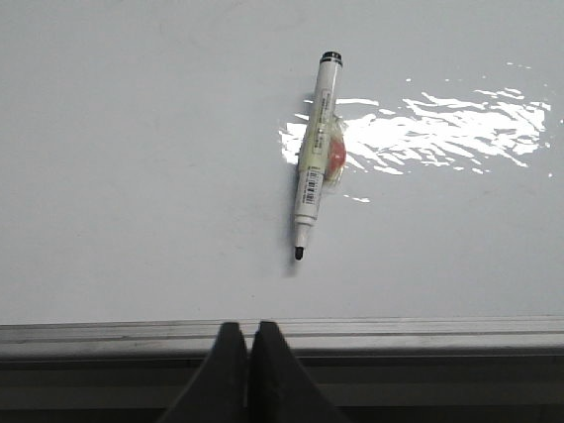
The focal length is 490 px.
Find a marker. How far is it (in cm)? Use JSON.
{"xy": [314, 151], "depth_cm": 30.1}
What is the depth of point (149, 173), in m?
0.322
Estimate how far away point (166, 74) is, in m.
0.348
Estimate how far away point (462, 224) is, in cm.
31.2
